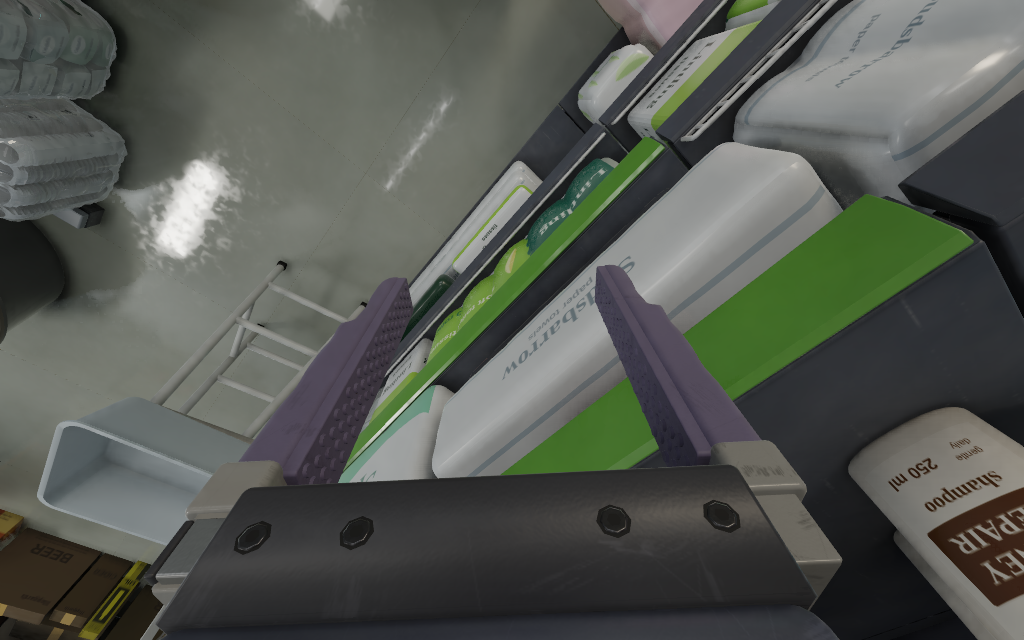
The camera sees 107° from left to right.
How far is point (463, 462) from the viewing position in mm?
381

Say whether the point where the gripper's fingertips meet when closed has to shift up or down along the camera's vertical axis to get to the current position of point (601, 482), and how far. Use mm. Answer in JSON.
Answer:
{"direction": "down", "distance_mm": 39}

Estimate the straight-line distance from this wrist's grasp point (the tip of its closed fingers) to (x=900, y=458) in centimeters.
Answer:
20.2

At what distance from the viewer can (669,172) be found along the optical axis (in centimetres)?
42.3

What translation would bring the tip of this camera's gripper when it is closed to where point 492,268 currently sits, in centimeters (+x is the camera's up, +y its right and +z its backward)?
(9.6, -3.7, -64.5)

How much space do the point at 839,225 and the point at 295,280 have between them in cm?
159.4

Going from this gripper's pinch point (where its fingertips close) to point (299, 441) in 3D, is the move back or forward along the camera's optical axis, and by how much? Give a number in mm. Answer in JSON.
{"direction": "back", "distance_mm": 82}

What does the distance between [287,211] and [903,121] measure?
149.8 cm

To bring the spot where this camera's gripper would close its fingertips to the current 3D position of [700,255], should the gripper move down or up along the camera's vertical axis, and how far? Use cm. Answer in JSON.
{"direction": "up", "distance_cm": 3.3}

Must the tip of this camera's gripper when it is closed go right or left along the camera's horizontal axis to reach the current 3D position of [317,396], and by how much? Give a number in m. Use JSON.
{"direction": "left", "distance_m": 0.045}

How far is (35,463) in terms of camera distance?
1919 millimetres

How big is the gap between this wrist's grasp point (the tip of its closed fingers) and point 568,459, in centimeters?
11.5

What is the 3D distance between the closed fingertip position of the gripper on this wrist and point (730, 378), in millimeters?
113

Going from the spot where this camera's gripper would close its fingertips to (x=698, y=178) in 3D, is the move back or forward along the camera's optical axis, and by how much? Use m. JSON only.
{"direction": "forward", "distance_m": 0.151}

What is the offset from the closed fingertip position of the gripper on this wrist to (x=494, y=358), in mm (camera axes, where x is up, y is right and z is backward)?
(-57, -16, -266)

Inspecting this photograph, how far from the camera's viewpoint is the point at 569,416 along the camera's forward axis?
0.351 metres

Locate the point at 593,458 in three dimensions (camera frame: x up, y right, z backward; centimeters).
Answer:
(-7.6, 4.5, -21.0)

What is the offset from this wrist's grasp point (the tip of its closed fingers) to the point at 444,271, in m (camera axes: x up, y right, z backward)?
(0.123, -0.186, -0.906)

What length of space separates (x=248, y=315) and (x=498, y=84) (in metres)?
1.078

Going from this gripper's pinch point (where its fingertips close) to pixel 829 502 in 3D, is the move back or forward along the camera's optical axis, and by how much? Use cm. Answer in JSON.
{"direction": "forward", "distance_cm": 4.8}
